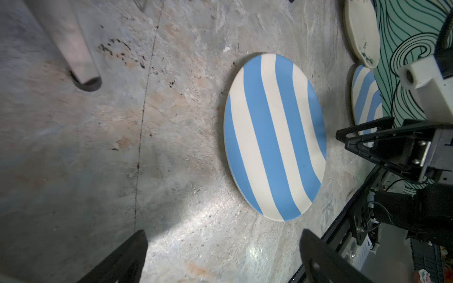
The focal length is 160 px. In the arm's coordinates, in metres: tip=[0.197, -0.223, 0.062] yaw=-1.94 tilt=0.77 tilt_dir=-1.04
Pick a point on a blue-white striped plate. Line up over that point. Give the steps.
Blue-white striped plate: at (274, 130)
Where the gripper would land: (188, 211)
Offset right in the image ≈ 0.116 m
Offset up in the image ≈ 0.082 m
Image right, in the arm's axes = (cos(yaw), sin(yaw)) = (cos(-1.94), sin(-1.94)) = (-0.361, -0.933)
Image up, in the arm's axes = (-sin(yaw), cos(yaw)) = (0.933, -0.361)
Move = offset right × image right + offset up × image up = 0.116 × (-0.361, -0.933) + 0.082 × (0.933, -0.361) = (0.035, -0.138) m
Goal = tip + move = (0.197, -0.223) + (0.035, -0.138) = (0.232, -0.361) m
Distance to move = √(0.035² + (-0.138)²) = 0.142 m
Lined up before the move (within 0.02 m)? 0.142 ≥ 0.02, so no
